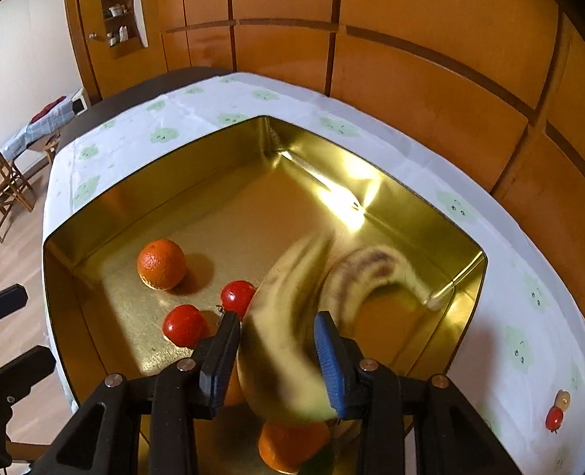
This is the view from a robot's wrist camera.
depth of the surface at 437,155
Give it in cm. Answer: 33.8 cm
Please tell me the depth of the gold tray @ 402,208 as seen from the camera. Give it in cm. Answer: 20.7 cm
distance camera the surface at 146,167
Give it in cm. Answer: 19.8 cm
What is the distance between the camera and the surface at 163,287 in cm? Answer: 16.6 cm
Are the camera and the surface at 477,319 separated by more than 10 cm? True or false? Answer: true
